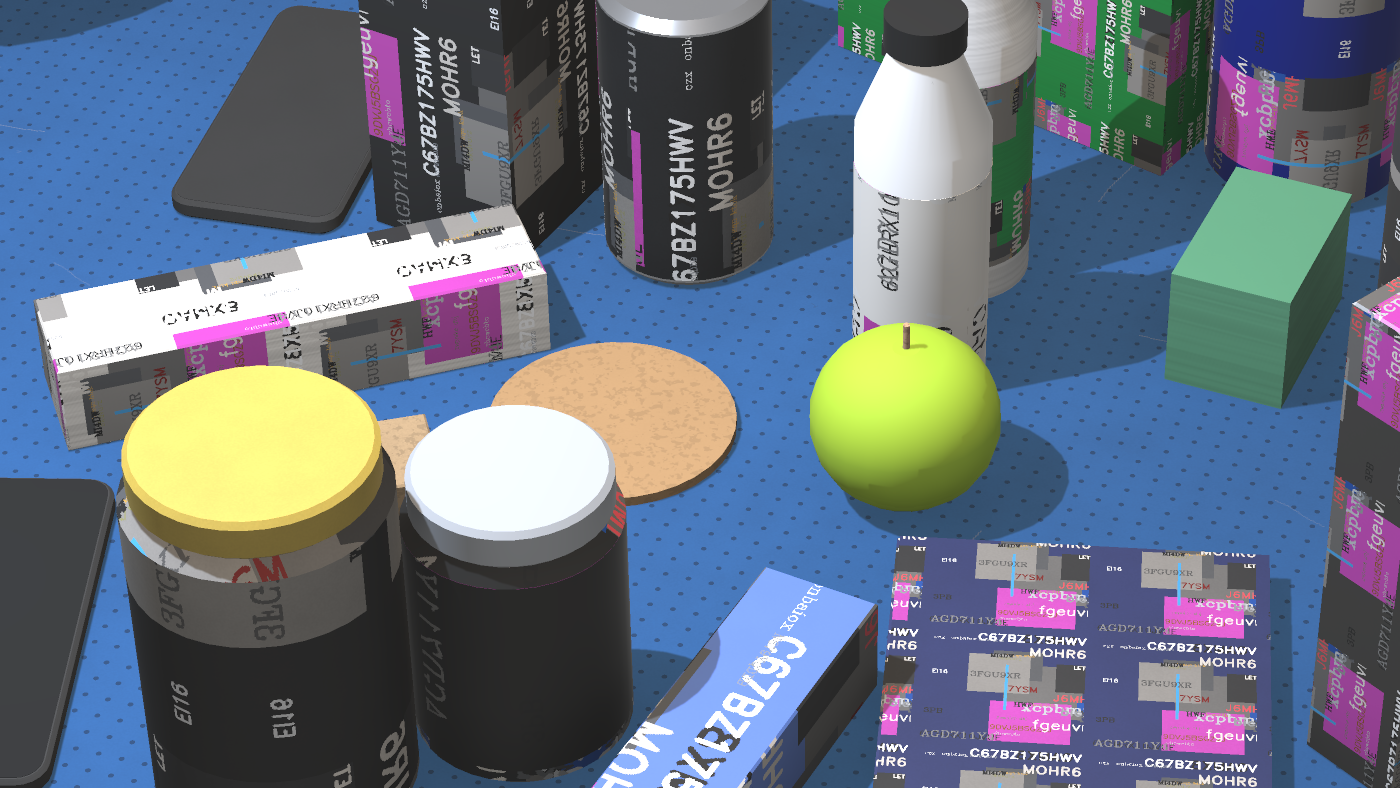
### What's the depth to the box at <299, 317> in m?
1.50m

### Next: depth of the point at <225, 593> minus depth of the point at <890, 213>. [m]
-0.21m

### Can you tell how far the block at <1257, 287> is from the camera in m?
1.48m

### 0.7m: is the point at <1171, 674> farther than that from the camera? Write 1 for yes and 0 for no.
1

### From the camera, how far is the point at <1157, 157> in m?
1.62m

